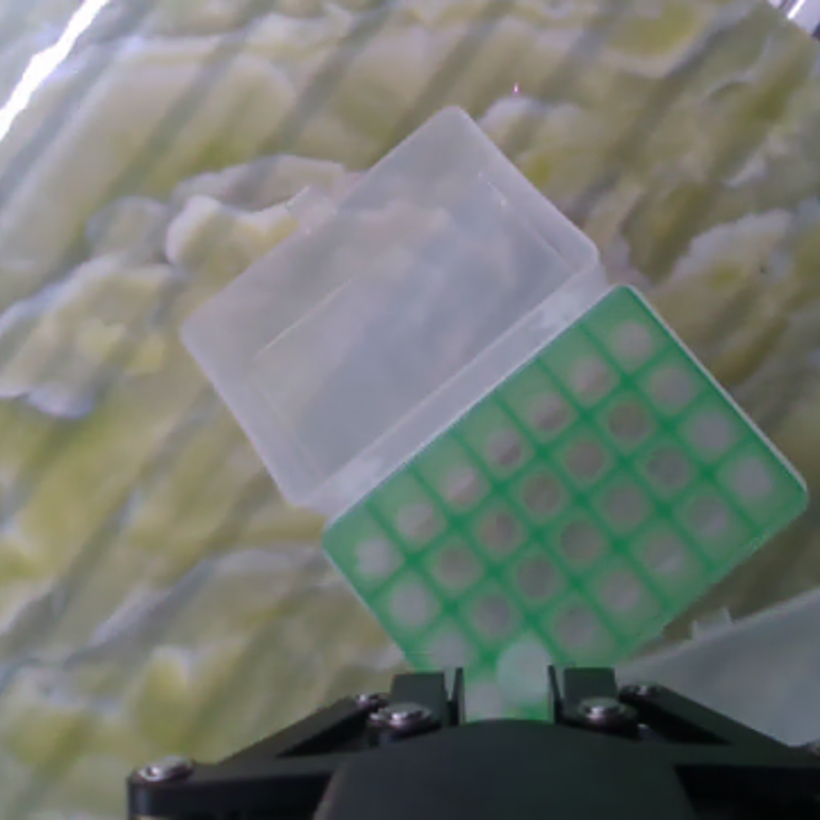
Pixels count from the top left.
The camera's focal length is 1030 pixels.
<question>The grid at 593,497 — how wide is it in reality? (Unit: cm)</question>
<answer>Around 8.6 cm across.</answer>
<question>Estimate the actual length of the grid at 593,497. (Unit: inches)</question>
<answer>It's about 4.8 in long.</answer>
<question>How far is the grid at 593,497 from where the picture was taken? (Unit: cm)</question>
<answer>Estimated at 30.6 cm.</answer>
